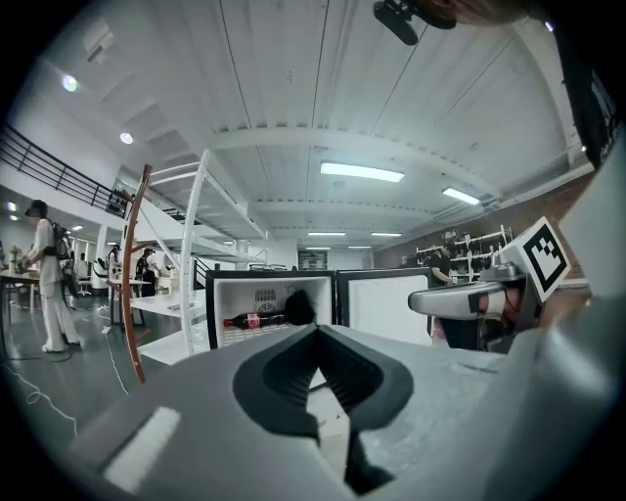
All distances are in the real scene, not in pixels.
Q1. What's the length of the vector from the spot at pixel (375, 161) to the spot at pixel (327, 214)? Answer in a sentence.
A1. distance from the spot at pixel (375, 161) to the spot at pixel (327, 214) is roughly 200 centimetres

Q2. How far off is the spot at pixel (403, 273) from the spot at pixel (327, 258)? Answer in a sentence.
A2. In the real scene, the spot at pixel (327, 258) and the spot at pixel (403, 273) are separated by 440 centimetres, point to point.

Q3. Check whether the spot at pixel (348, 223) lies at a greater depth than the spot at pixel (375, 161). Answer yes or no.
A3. Yes.

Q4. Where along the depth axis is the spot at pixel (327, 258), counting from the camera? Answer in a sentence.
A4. Measured from the camera, the spot at pixel (327, 258) is 490 centimetres away.

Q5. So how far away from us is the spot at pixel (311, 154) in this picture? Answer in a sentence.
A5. In this image, the depth of the spot at pixel (311, 154) is roughly 186 centimetres.

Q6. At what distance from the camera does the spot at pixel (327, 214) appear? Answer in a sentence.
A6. The range from the camera to the spot at pixel (327, 214) is 383 centimetres.

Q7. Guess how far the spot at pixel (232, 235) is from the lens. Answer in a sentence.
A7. The distance between the lens and the spot at pixel (232, 235) is 221 centimetres.

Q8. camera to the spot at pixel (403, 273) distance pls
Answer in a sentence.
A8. The range from the camera to the spot at pixel (403, 273) is 50 centimetres.

